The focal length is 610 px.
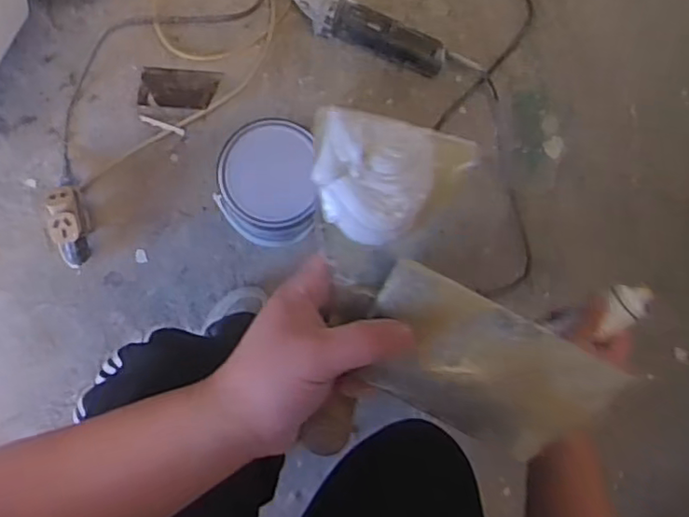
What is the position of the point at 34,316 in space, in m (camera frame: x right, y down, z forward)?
(-0.484, 0.091, 0.921)

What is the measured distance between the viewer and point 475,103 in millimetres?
1043

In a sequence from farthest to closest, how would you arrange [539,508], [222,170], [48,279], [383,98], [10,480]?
[383,98] > [48,279] > [222,170] > [539,508] > [10,480]

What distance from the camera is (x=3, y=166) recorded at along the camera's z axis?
3.081ft

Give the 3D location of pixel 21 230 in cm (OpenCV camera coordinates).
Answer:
(-50.8, -4.5, 92.9)

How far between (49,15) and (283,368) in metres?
0.913

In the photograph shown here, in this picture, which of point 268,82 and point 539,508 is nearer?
point 539,508

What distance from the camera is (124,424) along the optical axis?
352 mm

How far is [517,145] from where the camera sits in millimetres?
1055

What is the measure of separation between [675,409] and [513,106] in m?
0.585

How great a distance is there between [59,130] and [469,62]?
0.676 meters

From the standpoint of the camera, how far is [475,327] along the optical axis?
34.2cm

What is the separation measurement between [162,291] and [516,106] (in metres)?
0.676

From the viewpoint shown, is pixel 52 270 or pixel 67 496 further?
pixel 52 270

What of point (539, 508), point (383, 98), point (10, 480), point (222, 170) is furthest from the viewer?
point (383, 98)

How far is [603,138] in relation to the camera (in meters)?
1.102

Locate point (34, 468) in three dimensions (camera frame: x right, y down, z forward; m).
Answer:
(-0.179, 0.121, 0.341)

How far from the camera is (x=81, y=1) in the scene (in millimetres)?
990

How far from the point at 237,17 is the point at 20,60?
36.0 cm

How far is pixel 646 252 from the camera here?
3.536 feet

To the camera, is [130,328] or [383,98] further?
[383,98]

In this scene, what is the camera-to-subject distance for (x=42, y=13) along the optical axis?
0.977 meters

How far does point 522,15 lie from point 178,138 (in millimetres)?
606
